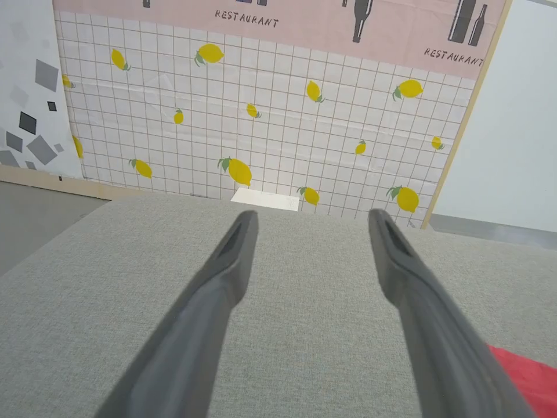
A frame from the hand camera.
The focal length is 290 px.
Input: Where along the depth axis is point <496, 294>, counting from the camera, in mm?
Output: Approximately 331 mm.
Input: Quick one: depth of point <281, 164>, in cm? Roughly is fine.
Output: Approximately 95 cm.
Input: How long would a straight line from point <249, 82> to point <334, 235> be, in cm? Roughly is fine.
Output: Approximately 62 cm.
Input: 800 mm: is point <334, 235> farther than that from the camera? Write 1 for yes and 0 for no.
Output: 0
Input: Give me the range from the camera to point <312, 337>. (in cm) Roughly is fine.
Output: Approximately 27 cm.
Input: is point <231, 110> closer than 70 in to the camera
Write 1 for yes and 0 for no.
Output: 1
